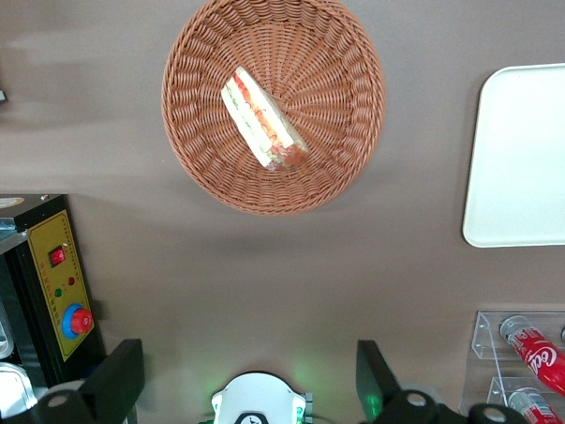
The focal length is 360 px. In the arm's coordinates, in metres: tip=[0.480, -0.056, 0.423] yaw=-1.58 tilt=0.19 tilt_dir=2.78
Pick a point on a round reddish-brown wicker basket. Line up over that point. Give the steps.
Round reddish-brown wicker basket: pixel (307, 51)
Going straight down, the gripper lands at: (288, 171)
Gap right in the image ≈ 0.026 m
Gap up in the image ≈ 0.163 m
Image right, in the arm's axes = (cos(yaw), sin(yaw)) = (cos(-1.58), sin(-1.58)) = (-0.009, -1.000)
Image up, in the arm's axes = (-sin(yaw), cos(yaw)) = (1.000, -0.009)
Move = gap right × image right + gap up × image up = 0.026 × (-0.009, -1.000) + 0.163 × (1.000, -0.009) = (0.163, -0.027) m
Target = tip + move = (0.480, -0.056) + (0.163, -0.027) = (0.643, -0.083) m
Distance to move = √(0.163² + (-0.027)²) = 0.165 m
Already lined up (within 0.02 m)? 0.165 ≥ 0.02, so no
